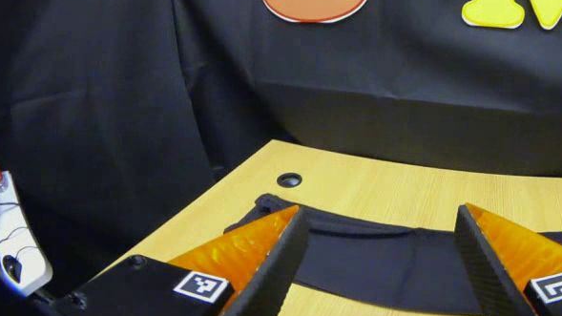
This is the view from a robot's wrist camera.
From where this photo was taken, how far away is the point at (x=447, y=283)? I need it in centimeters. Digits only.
34
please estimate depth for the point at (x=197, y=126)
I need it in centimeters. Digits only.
88
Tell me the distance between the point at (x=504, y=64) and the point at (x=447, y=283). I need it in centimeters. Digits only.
40
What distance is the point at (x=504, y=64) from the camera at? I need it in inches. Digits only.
15
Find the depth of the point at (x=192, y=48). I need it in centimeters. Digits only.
75
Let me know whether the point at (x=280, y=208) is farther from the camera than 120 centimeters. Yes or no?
No
